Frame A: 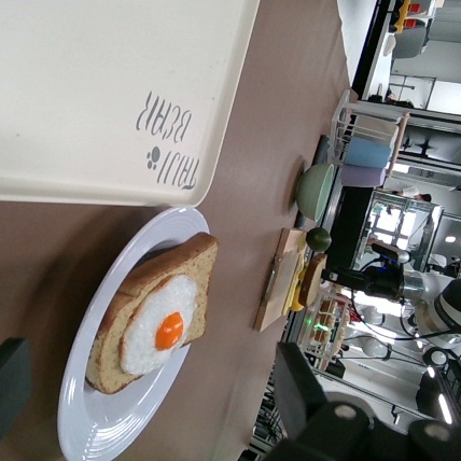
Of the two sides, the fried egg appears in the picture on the left.
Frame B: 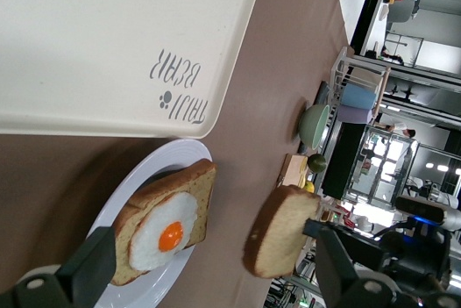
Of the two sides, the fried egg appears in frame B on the left.
